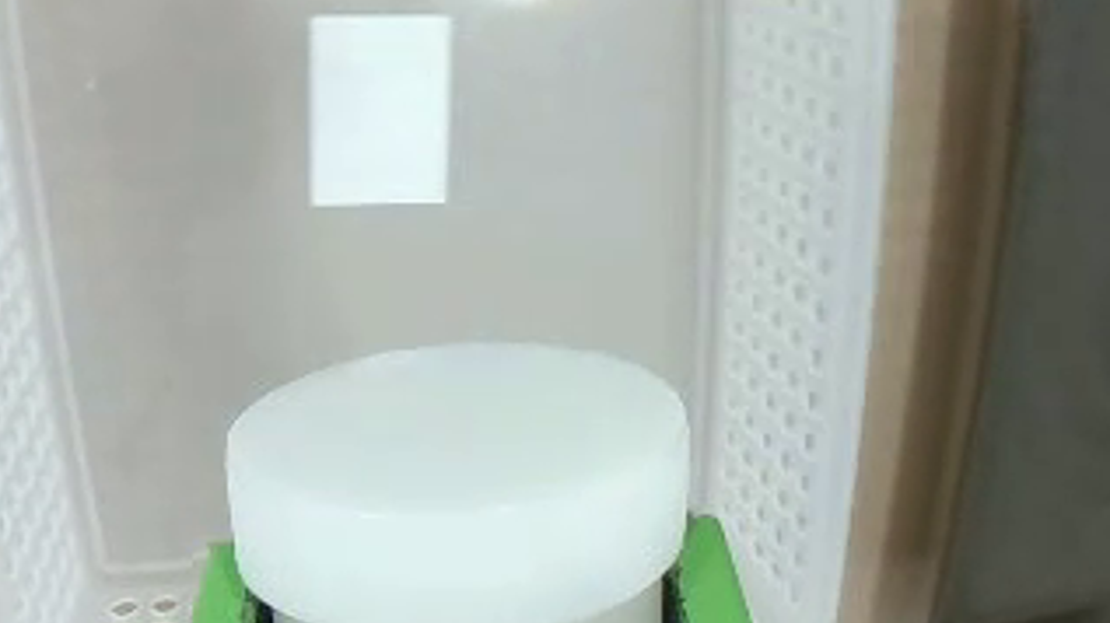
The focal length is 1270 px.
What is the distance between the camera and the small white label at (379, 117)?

Close to 12.7 in.

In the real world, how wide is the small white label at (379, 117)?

It measures about 1.4 in.

